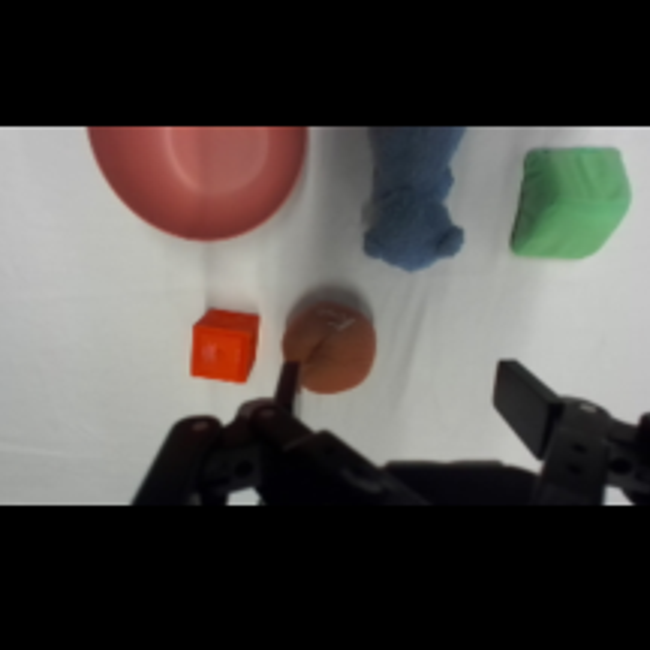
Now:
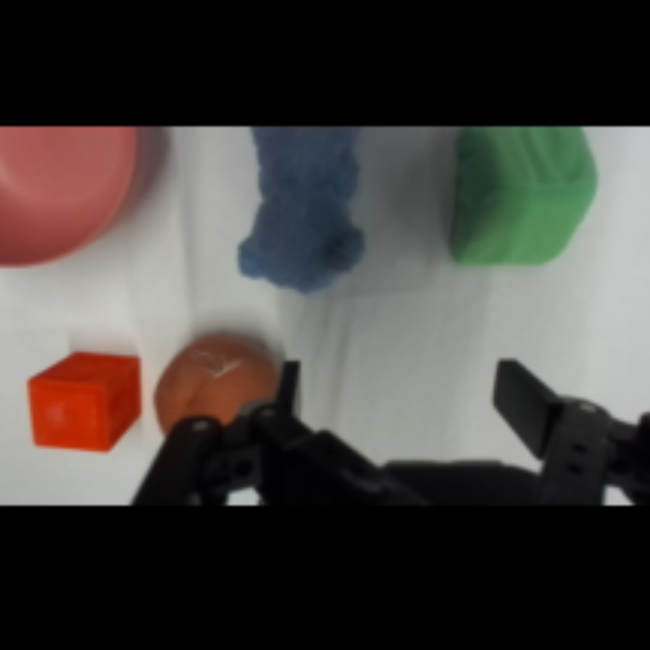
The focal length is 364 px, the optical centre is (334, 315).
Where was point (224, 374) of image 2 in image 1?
[344, 328]
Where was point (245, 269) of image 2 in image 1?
[368, 251]
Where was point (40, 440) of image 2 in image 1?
[195, 372]
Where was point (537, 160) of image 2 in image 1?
[587, 183]
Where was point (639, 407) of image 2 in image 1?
[644, 375]
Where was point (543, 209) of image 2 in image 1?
[589, 218]
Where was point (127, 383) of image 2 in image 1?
[255, 334]
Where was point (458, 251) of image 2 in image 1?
[518, 246]
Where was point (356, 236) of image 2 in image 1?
[459, 232]
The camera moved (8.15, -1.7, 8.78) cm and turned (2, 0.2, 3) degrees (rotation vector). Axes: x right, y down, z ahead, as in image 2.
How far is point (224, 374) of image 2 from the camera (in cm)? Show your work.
Same point in image 1: (344, 328)
Lens distortion: small
With the camera's turn undone = (344, 328) rotated by (-2, -0.2, -3) degrees = (344, 340)
Shift in x = 344 - 224 = 120 px
Pixels from centre = 344 - 334 = 10 px
Depth = (focal length * move right - pixels from centre * move ahead) / shift = (364 * 8.15 - 10 * 8.78) / 120 = (2966.6 - 87.8) / 120 = 2878.8 / 120 = 24.0 cm
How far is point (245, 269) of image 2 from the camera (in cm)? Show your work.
Same point in image 1: (368, 251)
Lens distortion: small
With the camera's turn undone = (368, 251) rotated by (-2, -0.2, -3) degrees = (363, 262)
Shift in x = 363 - 245 = 118 px
Pixels from centre = 363 - 334 = 29 px
Depth = (focal length * move right - pixels from centre * move ahead) / shift = (364 * 8.15 - 29 * 8.78) / 118 = (2966.6 - 254.62) / 118 = 2711.98 / 118 = 23.0 cm
